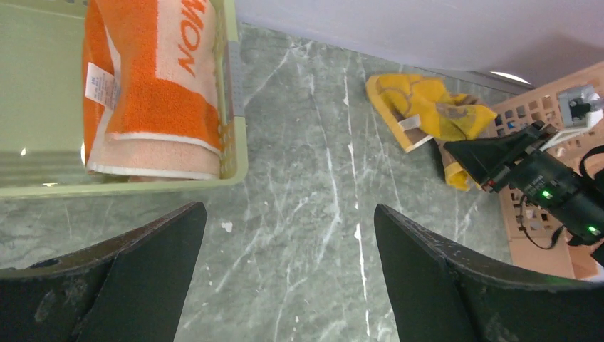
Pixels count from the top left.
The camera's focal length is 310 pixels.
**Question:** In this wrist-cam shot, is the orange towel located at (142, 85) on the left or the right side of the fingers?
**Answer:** Left, judging by the image.

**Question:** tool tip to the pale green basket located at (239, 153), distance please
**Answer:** Looks like 0.146 m.

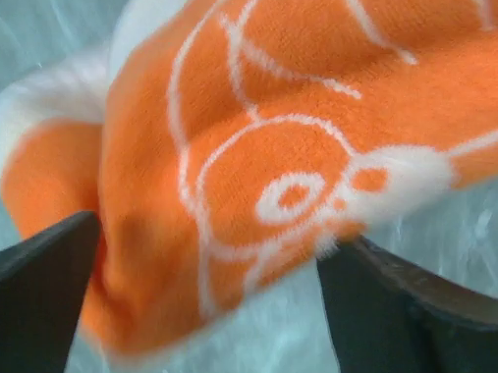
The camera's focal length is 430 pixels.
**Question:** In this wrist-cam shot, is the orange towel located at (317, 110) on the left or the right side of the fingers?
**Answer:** Right, judging by the image.

